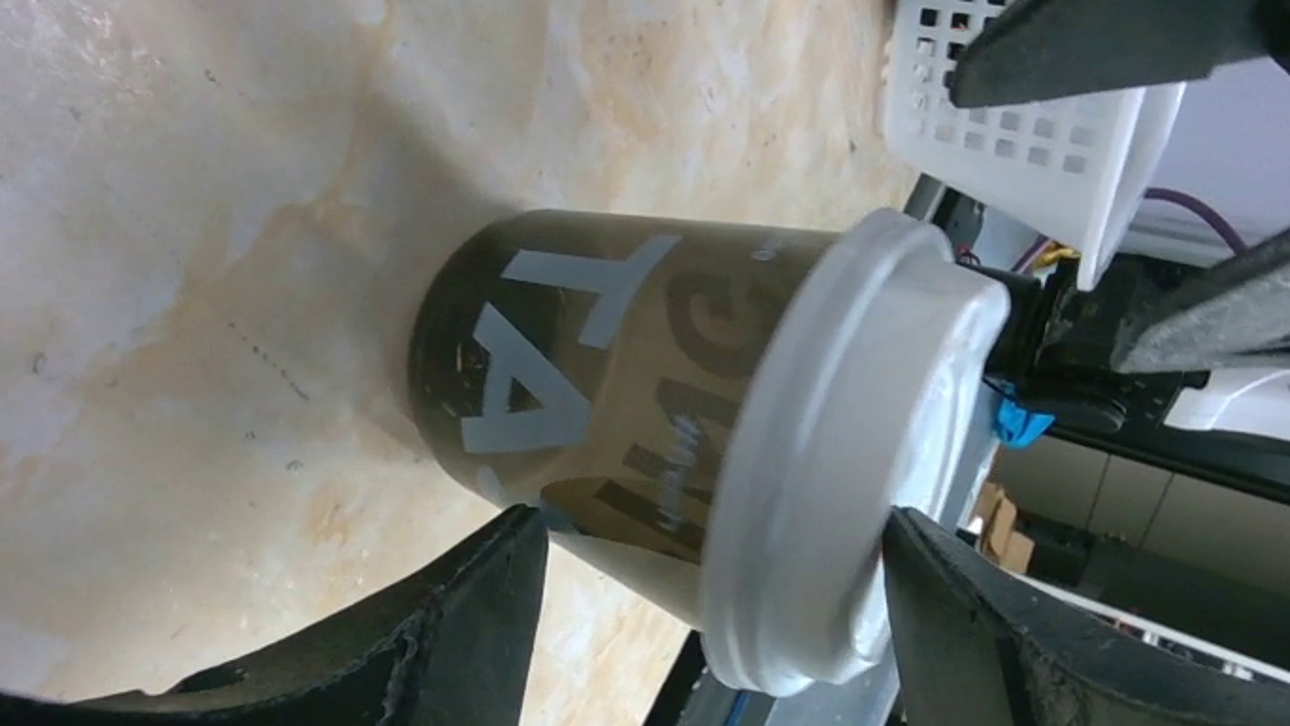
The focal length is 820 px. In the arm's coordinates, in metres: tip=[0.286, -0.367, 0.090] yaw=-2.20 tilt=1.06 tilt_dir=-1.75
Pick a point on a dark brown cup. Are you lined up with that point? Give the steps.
Dark brown cup: at (559, 376)
Spot straight below the gripper: (431, 428)
Gap right in the image ≈ -0.009 m (measured parallel to the ground, though from here the point appears right of the landing spot)
Gap up in the image ≈ 0.028 m
Image right, in the arm's axes = (cos(yaw), sin(yaw)) = (cos(-2.20), sin(-2.20)) = (-0.589, -0.808)
Image up, in the arm's axes = (-sin(yaw), cos(yaw)) = (0.808, -0.589)
Move = gap right · image right + gap up · image up = -0.009 · (-0.589, -0.808) + 0.028 · (0.808, -0.589) = (0.028, -0.009) m
New position = tip + move = (0.286, -0.367) + (0.028, -0.009) = (0.314, -0.376) m
Distance to move = √(0.028² + (-0.009)²) = 0.029 m
Lined up (within 0.02 m)? 0.029 ≥ 0.02, so no
